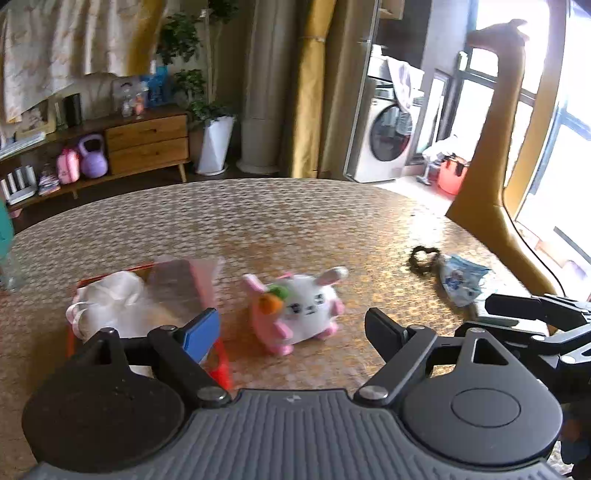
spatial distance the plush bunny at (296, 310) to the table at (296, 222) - 0.308 m
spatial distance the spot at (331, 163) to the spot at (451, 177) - 1.240 m
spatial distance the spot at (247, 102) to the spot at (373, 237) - 1.458 m
